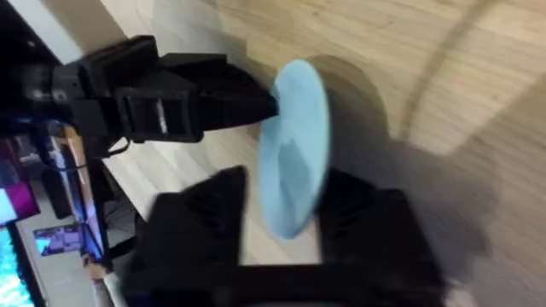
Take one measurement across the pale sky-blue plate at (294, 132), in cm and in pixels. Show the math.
Actual size ≈ 11.0 cm
Edges: (294, 60), (294, 237)
Apparent size = 237 - 60 = 177 px
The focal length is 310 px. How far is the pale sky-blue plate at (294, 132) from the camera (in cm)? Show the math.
Distance = focal length × actual size / apparent size = 310 × 11.0 / 177 = 19.3 cm
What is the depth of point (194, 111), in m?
0.199
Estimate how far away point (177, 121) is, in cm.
20.2
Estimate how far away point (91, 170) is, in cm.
123.6
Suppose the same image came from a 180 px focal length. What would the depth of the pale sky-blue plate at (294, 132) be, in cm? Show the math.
Distance = focal length × actual size / apparent size = 180 × 11.0 / 177 = 11.2 cm
